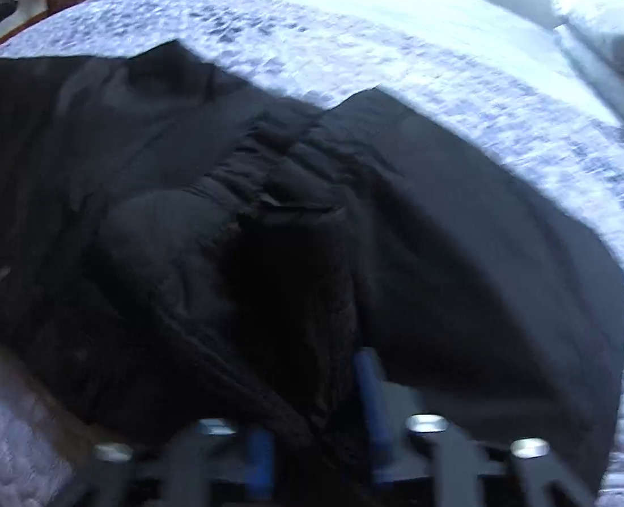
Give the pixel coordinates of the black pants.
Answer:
(459, 270)

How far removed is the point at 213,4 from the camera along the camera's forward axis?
1.532ft

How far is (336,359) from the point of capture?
10.5cm

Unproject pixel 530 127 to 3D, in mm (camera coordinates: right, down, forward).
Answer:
(302, -179, 392)

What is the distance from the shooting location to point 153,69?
0.22m

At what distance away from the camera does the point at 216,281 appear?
0.373 ft

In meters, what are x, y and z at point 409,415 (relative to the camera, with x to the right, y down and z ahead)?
(0.023, 0.039, 0.075)

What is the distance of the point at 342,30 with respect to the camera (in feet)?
1.53

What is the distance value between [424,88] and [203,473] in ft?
1.44

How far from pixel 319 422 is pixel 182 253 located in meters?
0.07

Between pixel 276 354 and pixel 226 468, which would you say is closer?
pixel 226 468

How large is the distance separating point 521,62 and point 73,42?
88.1cm

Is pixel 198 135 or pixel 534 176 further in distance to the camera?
pixel 534 176

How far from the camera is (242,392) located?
0.10 meters

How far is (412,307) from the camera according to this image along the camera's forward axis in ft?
0.41

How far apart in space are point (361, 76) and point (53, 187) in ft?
1.09

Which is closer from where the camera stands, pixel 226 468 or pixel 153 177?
pixel 226 468

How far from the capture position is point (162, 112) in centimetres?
20.7
